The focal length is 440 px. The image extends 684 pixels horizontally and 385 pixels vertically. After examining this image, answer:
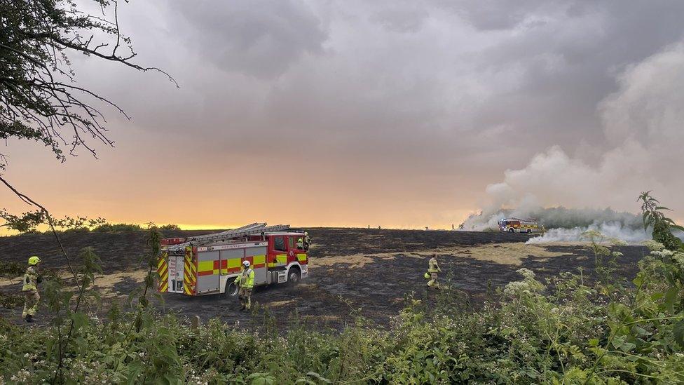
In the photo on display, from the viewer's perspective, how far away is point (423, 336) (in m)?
5.79

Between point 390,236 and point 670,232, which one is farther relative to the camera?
point 390,236

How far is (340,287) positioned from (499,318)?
11174 millimetres

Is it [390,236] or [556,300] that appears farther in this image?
[390,236]

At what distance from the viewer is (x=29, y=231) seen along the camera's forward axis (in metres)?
5.22

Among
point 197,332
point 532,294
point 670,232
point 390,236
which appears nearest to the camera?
point 670,232

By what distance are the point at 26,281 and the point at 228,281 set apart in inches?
246

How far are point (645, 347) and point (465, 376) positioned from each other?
1987mm

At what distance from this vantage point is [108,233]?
109 ft

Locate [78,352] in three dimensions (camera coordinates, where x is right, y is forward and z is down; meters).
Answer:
(-2.31, 3.84, 1.40)

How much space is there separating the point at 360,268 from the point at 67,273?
14425 mm

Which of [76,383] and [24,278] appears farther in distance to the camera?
[24,278]

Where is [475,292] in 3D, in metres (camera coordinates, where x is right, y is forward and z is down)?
(4.98, 16.31, 3.71)

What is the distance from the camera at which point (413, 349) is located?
4.77 metres

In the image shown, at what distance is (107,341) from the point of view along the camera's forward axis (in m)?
4.70

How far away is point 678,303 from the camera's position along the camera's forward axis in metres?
4.21

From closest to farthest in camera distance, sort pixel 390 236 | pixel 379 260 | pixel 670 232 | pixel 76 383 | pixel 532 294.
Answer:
pixel 76 383 < pixel 670 232 < pixel 532 294 < pixel 379 260 < pixel 390 236

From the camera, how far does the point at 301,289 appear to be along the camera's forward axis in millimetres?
17500

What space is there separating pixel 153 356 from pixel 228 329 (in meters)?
6.58

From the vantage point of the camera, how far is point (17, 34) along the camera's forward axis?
6359 millimetres

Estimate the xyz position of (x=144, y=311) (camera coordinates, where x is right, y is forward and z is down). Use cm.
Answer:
(-188, 416, 113)

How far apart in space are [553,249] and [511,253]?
406cm

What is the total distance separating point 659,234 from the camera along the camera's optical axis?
4.41 m
